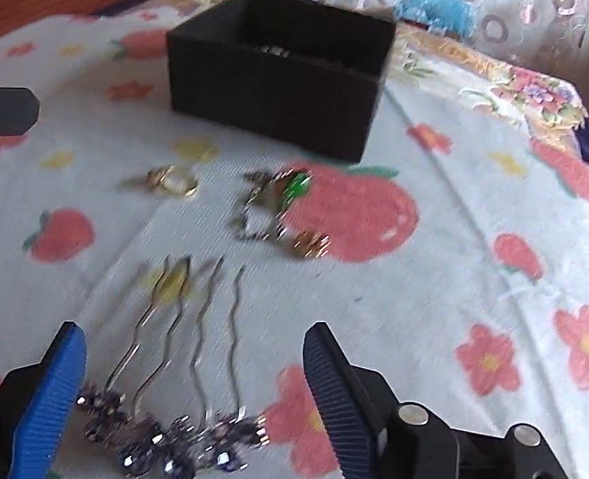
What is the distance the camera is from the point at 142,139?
0.234 m

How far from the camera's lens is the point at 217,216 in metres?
0.198

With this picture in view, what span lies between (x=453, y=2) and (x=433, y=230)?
197.0cm

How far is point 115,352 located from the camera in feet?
0.467

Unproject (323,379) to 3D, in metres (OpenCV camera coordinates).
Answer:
(0.009, 0.036, 0.105)

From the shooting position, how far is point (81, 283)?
15.9 cm

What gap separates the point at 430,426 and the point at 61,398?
84 mm

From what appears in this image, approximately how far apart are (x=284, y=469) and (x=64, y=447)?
76 mm

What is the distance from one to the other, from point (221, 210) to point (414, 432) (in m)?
0.150

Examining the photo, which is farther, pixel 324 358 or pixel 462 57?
pixel 462 57

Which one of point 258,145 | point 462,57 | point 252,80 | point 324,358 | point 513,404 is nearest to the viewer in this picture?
point 324,358

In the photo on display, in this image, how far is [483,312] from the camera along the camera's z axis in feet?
0.603

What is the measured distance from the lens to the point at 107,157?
21.7 centimetres

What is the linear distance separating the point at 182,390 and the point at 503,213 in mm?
208

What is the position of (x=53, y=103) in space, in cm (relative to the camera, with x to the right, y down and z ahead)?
(-16.9, -9.9, 25.3)

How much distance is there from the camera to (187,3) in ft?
3.614

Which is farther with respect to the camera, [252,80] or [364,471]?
[252,80]

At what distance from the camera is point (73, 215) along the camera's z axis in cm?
18.5

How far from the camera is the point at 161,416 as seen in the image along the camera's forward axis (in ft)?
0.425

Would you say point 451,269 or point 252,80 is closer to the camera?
point 451,269

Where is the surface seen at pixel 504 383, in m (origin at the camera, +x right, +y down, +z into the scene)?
(0.096, 0.062, 0.159)

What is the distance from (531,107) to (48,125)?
1.242 metres

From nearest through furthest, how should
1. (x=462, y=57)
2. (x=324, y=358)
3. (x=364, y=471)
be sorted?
(x=364, y=471) < (x=324, y=358) < (x=462, y=57)
